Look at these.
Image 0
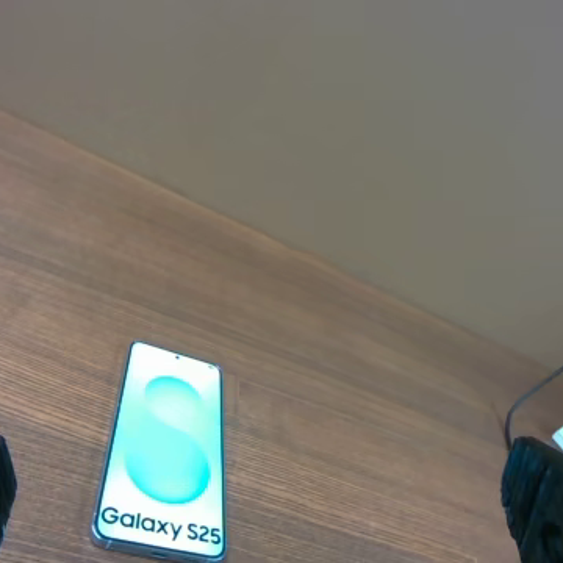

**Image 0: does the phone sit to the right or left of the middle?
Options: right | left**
left

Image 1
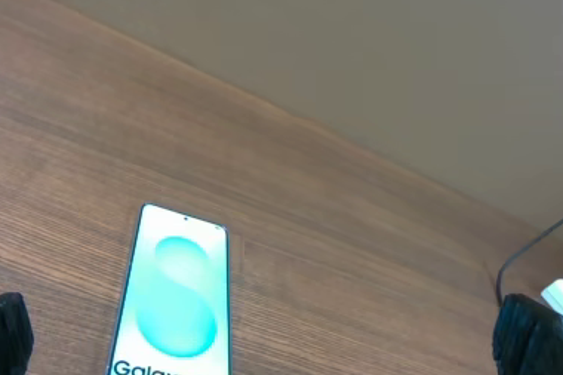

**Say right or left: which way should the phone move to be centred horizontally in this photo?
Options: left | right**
right

